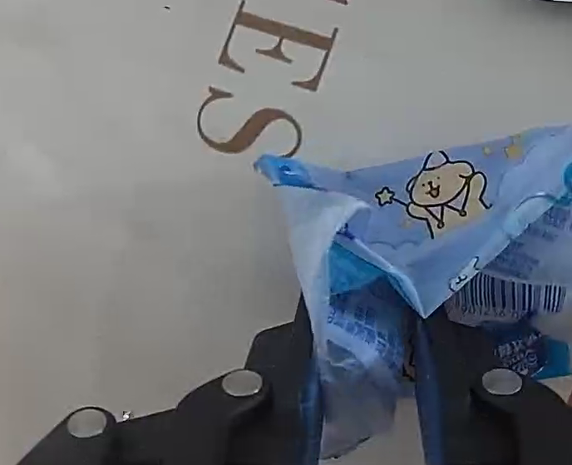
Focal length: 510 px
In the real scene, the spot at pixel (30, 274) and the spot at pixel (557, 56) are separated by seventeen centimetres, point to point.
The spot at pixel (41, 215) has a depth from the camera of fifteen centimetres.
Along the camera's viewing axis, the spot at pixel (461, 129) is thirteen centimetres out.
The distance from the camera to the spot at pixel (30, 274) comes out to fifteen centimetres.
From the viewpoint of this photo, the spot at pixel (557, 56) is twelve centimetres away.
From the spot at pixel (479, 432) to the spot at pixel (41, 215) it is thirteen centimetres.
